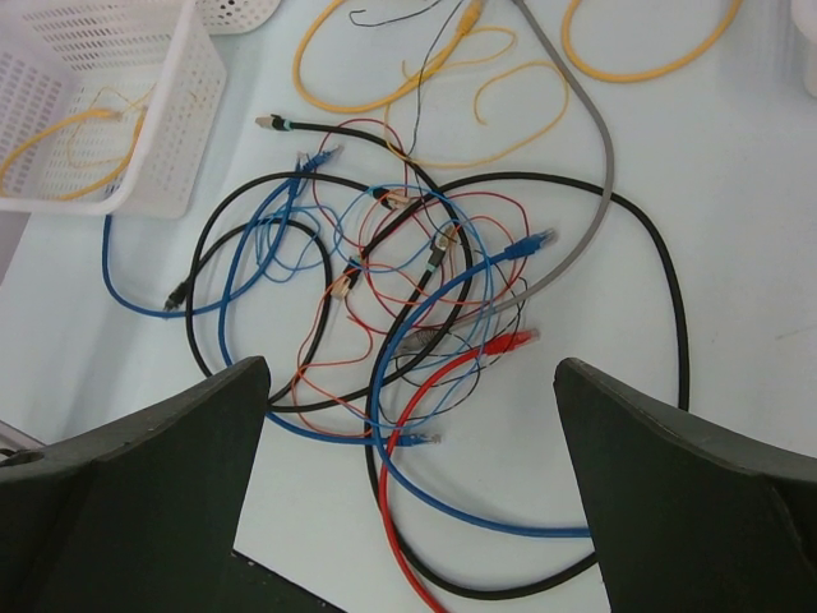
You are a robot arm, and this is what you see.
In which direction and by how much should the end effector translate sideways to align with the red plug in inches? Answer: For the fingers to line up with the red plug, the hand should shift 2.9 in to the right.
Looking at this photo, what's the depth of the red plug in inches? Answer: The red plug sits 15.5 in from the camera.
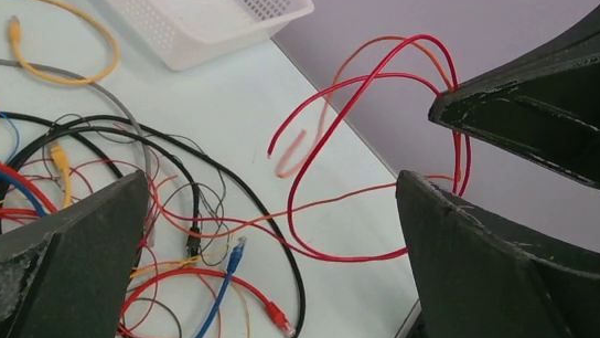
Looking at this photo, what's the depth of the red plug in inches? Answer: The red plug sits 19.0 in from the camera.
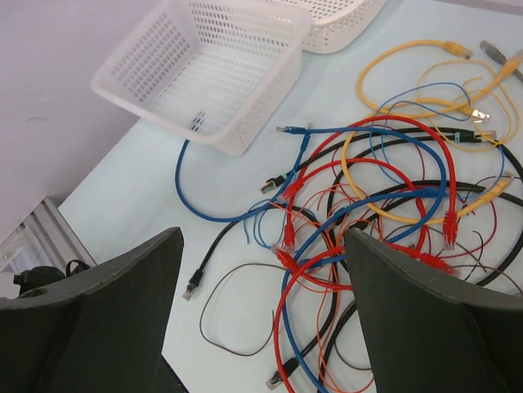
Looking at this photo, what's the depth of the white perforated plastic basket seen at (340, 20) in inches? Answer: The white perforated plastic basket seen at (340, 20) sits 18.8 in from the camera.
